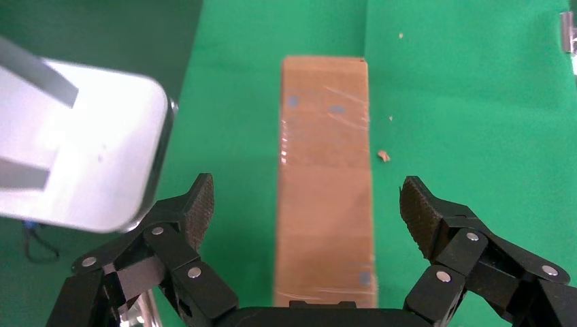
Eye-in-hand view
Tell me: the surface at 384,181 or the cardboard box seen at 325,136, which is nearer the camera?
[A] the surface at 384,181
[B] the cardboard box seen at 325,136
B

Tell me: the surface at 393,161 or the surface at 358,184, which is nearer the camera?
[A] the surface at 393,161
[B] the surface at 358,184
B

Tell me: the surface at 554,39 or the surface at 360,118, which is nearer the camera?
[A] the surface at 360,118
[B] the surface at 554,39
A

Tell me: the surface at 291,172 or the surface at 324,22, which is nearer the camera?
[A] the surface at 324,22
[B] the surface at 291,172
B

